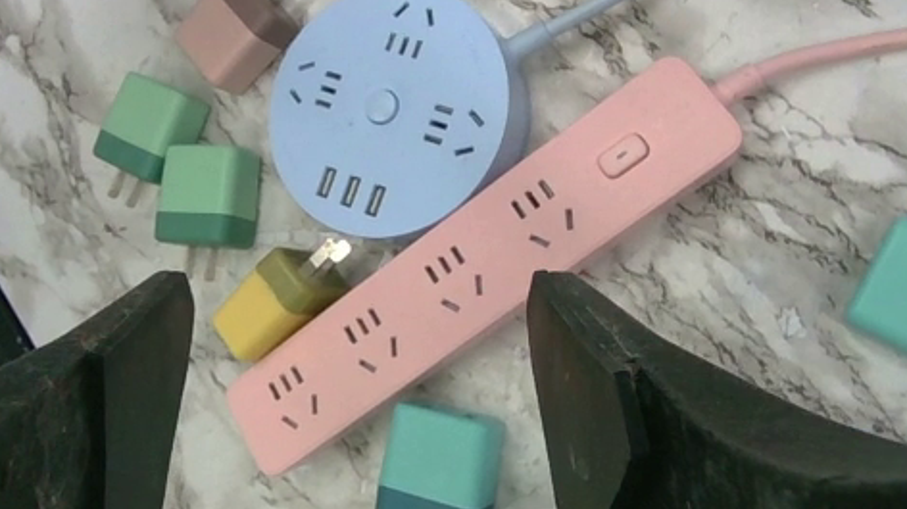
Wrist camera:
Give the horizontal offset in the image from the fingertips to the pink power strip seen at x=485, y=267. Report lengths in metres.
0.040 metres to the right
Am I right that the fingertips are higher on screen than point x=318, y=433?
yes
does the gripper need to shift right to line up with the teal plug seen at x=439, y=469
yes
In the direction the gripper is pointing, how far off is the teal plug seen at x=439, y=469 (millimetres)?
36 millimetres
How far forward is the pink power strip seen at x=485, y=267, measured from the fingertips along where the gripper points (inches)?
3.8 inches
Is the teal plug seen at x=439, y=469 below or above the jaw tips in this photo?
below
